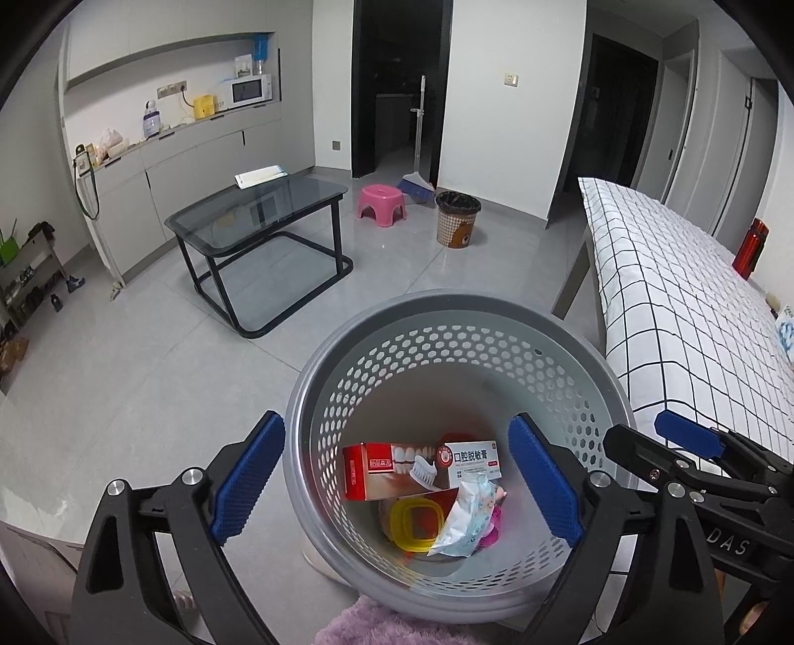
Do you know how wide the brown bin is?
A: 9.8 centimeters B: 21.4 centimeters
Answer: B: 21.4 centimeters
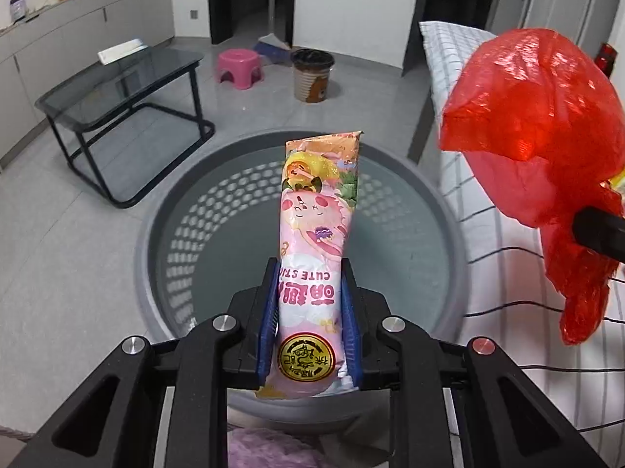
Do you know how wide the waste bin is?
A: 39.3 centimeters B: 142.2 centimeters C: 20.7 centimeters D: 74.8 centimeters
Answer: C: 20.7 centimeters
